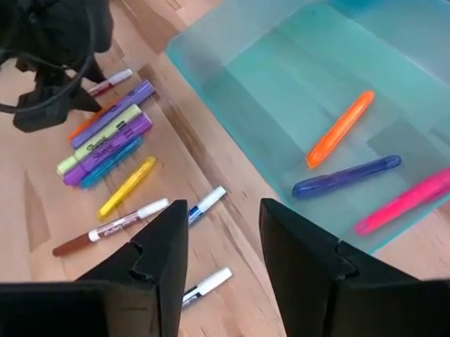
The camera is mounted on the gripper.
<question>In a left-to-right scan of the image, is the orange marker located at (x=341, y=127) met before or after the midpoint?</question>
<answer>after</answer>
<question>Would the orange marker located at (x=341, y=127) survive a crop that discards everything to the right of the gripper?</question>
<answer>no</answer>
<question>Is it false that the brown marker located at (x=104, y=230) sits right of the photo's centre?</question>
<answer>yes</answer>
